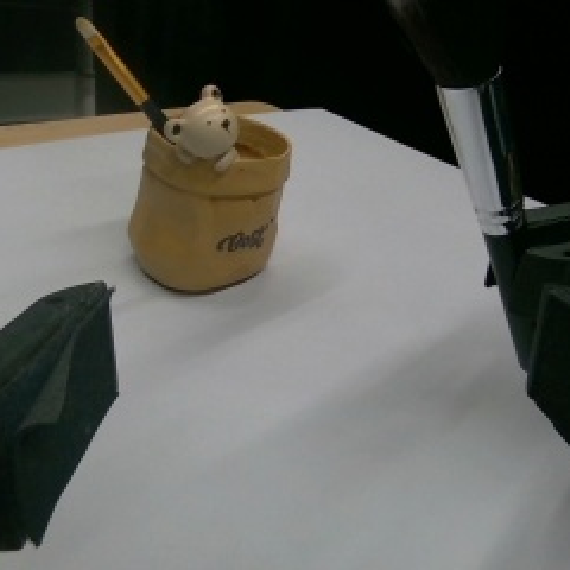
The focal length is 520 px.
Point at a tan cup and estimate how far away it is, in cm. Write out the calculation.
Pixel: (200, 231)
Endpoints: (140, 189), (275, 215)
Size in pixels = sqrt((275 - 140)^2 + (215 - 189)^2) = 137 px
True size ≈ 7.3 cm
Depth = focal length * true size / size in pixels = 520 * 7.3 / 137 = 27.7 cm
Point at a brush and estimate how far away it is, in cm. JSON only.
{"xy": [93, 36], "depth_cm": 23.1}
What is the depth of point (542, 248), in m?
0.146
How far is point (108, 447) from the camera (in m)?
0.196
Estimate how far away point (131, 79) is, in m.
0.245
